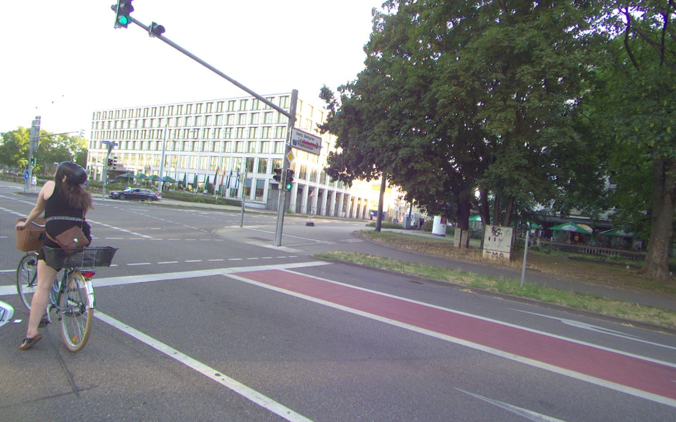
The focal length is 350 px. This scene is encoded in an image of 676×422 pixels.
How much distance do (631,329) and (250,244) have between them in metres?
12.2

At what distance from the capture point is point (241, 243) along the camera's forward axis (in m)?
14.5

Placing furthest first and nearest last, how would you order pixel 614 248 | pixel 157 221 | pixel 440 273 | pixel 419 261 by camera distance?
pixel 614 248 → pixel 157 221 → pixel 419 261 → pixel 440 273

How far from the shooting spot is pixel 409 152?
44.6 ft

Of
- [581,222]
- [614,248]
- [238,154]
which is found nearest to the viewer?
[614,248]

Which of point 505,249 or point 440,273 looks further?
point 505,249

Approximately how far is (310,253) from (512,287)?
7280 mm

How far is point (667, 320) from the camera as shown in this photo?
8.27 m

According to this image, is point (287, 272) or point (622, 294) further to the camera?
point (622, 294)

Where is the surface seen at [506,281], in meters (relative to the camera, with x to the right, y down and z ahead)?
(5.54, 1.94, 11.54)

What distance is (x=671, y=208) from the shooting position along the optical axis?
13.9m

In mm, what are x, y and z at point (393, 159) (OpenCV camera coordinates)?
(2204, -2416, 14255)

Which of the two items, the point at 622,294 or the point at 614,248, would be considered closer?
the point at 622,294

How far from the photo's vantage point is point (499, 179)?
1276 centimetres

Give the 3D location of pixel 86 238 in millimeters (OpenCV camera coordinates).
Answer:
(-2440, 170, 3351)

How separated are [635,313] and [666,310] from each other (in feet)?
6.35

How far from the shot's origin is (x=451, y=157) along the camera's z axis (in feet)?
51.1

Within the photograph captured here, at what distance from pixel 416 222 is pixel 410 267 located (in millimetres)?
42417

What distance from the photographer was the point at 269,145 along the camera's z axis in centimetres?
7080

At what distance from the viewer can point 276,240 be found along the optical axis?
55.8 ft

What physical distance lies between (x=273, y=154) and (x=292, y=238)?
180 feet

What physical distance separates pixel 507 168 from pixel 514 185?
7.30 feet

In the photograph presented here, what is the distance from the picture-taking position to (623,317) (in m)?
8.16
